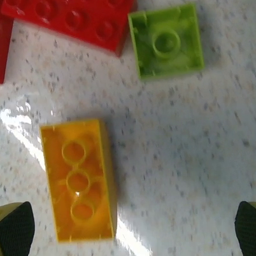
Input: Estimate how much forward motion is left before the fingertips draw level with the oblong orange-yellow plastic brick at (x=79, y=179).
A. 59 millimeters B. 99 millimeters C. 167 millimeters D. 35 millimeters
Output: D. 35 millimeters
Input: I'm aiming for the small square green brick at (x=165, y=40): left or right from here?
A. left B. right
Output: B. right
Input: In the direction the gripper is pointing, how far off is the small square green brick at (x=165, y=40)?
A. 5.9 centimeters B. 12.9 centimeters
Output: A. 5.9 centimeters
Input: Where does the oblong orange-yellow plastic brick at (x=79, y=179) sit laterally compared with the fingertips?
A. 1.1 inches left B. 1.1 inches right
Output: A. 1.1 inches left
